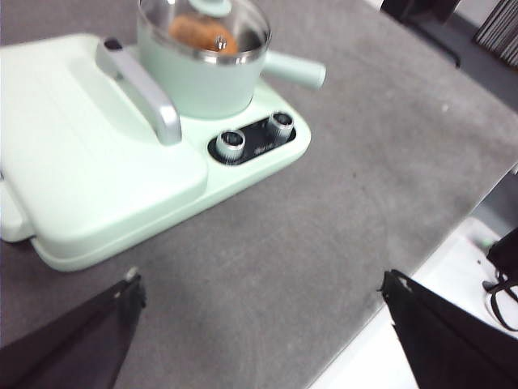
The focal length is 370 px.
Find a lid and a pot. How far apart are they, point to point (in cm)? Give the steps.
Lid: pixel (214, 32), depth ≈ 43.1 cm
Pot: pixel (207, 74), depth ≈ 40.5 cm
Difference across the image ≈ 5.8 cm
Depth difference = 43.1 - 40.5 = 2.6 cm
Total distance = sqrt(difference across the image^2 + depth difference^2) = sqrt(5.8^2 + 2.6^2) = 6.4 cm
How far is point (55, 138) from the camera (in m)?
0.345
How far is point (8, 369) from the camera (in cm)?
7.2
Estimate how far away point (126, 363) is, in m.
0.331
